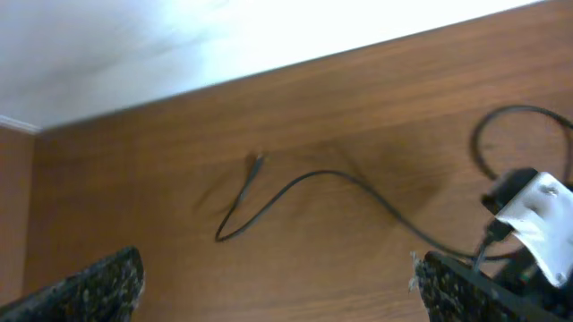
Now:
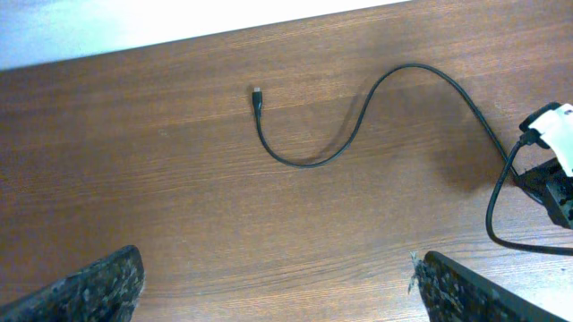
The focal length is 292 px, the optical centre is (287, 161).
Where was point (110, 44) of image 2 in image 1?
[156, 94]
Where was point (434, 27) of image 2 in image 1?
[459, 54]
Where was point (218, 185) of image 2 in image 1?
[247, 219]
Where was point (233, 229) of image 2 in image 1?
[261, 262]
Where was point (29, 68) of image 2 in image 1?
[94, 118]
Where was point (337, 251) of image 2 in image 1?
[366, 288]
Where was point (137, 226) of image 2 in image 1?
[176, 257]
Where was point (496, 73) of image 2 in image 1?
[534, 96]
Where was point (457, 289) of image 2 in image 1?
on the gripper
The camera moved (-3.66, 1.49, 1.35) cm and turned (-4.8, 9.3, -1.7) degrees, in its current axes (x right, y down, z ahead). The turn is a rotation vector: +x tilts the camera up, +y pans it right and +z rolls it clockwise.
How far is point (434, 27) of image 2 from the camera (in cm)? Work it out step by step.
In image 1: (459, 54)
Lens distortion: small
With the camera's turn undone = (459, 54) rotated by (4.8, -9.3, 1.7) degrees = (408, 39)
Parallax in x = 408 - 434 = -26 px
Pixels from centre = 408 - 287 = 121 px
Depth = (focal length * move right - pixels from centre * move ahead) / parallax = (292 * (-3.66) - 121 * 1.35) / (-26) = (-1068.72 - 163.35) / (-26) = -1232.07 / (-26) = 47.4 cm
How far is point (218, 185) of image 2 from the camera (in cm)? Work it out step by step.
In image 1: (247, 219)
Lens distortion: small
With the camera's turn undone = (247, 219) rotated by (4.8, -9.3, 1.7) degrees = (197, 194)
Parallax in x = 197 - 218 = -21 px
Pixels from centre = 197 - 287 = -90 px
Depth = (focal length * move right - pixels from centre * move ahead) / parallax = (292 * (-3.66) - (-90) * 1.35) / (-21) = (-1068.72 - (-121.5)) / (-21) = -947.22 / (-21) = 45.1 cm
